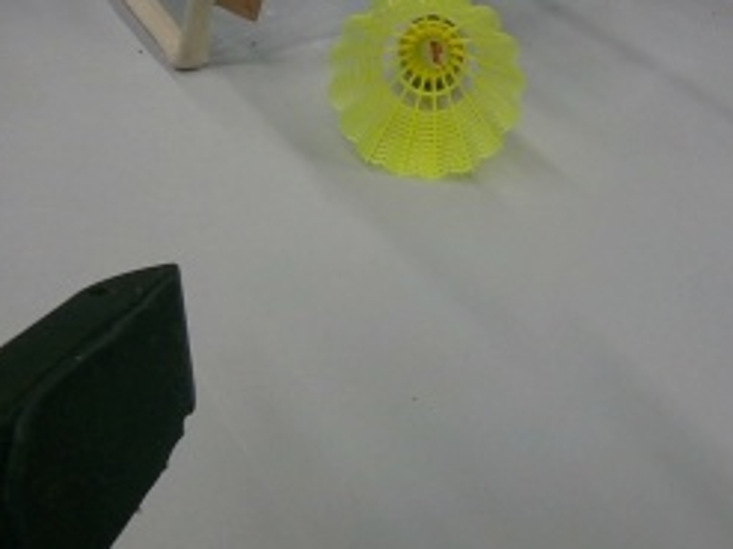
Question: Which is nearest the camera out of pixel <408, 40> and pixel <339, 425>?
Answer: pixel <339, 425>

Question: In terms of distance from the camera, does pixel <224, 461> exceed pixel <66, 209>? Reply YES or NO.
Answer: NO

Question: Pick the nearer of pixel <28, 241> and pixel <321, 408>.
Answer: pixel <321, 408>

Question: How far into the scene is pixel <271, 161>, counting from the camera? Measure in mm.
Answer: 233 millimeters

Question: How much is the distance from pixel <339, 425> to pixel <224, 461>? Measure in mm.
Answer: 28 millimeters

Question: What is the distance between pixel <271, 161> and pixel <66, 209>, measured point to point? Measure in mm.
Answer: 66 millimeters

